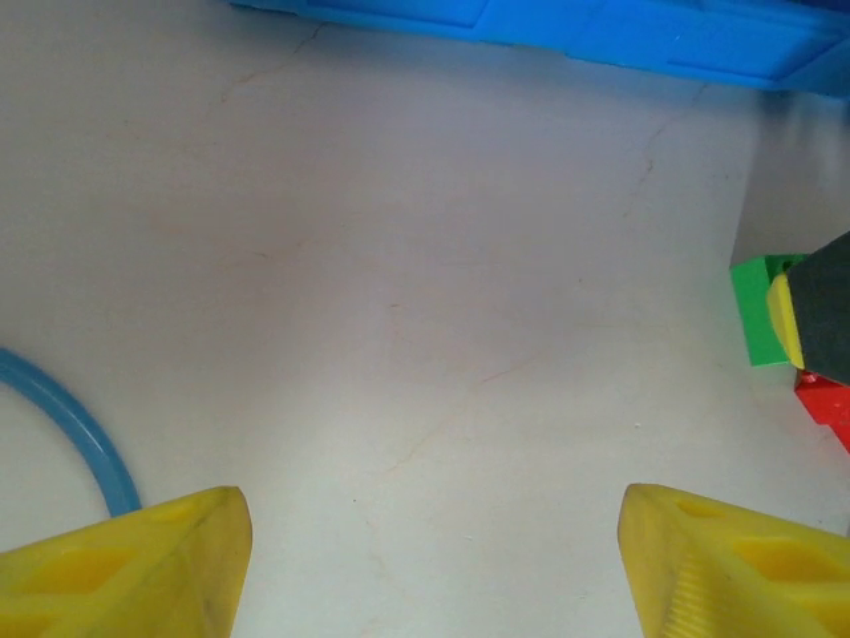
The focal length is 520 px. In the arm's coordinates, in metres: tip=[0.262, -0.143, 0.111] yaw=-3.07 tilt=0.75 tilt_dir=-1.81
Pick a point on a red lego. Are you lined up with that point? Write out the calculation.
Red lego: at (825, 398)
Going straight down, the gripper lands at: (358, 484)
Gap right in the image ≈ 0.203 m
Gap up in the image ≈ 0.033 m
Image right, in the arm's axes = (cos(yaw), sin(yaw)) = (cos(-3.07), sin(-3.07)) = (-0.997, -0.072)
Image up, in the arm's axes = (-sin(yaw), cos(yaw)) = (0.072, -0.997)
Move = gap right × image right + gap up × image up = 0.203 × (-0.997, -0.072) + 0.033 × (0.072, -0.997) = (-0.200, -0.048) m
Target = tip + move = (0.262, -0.143) + (-0.200, -0.048) = (0.062, -0.191) m
Length of the move = √((-0.200)² + (-0.048)²) = 0.206 m
Lined up (within 0.02 m)? 0.206 ≥ 0.02, so no
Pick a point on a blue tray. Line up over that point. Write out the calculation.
Blue tray: at (753, 43)
Going straight down, the gripper lands at: (358, 484)
Gap right in the image ≈ 0.154 m
Gap up in the image ≈ 0.175 m
Image right, in the arm's axes = (cos(yaw), sin(yaw)) = (cos(-3.07), sin(-3.07)) = (-0.997, -0.072)
Image up, in the arm's axes = (-sin(yaw), cos(yaw)) = (0.072, -0.997)
Move = gap right × image right + gap up × image up = 0.154 × (-0.997, -0.072) + 0.175 × (0.072, -0.997) = (-0.141, -0.186) m
Target = tip + move = (0.262, -0.143) + (-0.141, -0.186) = (0.121, -0.329) m
Length of the move = √((-0.141)² + (-0.186)²) = 0.233 m
Lined up to begin with (within 0.02 m)? 0.233 ≥ 0.02, so no
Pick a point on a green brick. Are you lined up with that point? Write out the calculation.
Green brick: at (753, 275)
Going straight down, the gripper lands at: (358, 484)
Gap right in the image ≈ 0.174 m
Gap up in the image ≈ 0.087 m
Image right, in the arm's axes = (cos(yaw), sin(yaw)) = (cos(-3.07), sin(-3.07)) = (-0.997, -0.072)
Image up, in the arm's axes = (-sin(yaw), cos(yaw)) = (0.072, -0.997)
Move = gap right × image right + gap up × image up = 0.174 × (-0.997, -0.072) + 0.087 × (0.072, -0.997) = (-0.167, -0.099) m
Target = tip + move = (0.262, -0.143) + (-0.167, -0.099) = (0.095, -0.242) m
Length of the move = √((-0.167)² + (-0.099)²) = 0.194 m
Lined up (within 0.02 m)? 0.194 ≥ 0.02, so no
